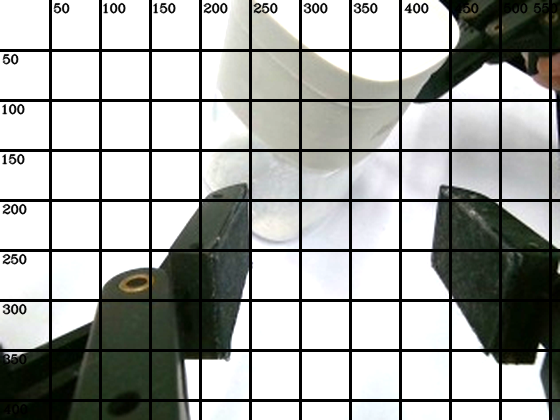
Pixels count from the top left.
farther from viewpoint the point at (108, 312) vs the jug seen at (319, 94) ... the jug seen at (319, 94)
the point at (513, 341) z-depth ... 7.4 cm
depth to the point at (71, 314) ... 16.6 cm
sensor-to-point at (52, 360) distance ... 6.6 cm
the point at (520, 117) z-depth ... 34.6 cm
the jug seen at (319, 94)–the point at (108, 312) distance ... 9.8 cm
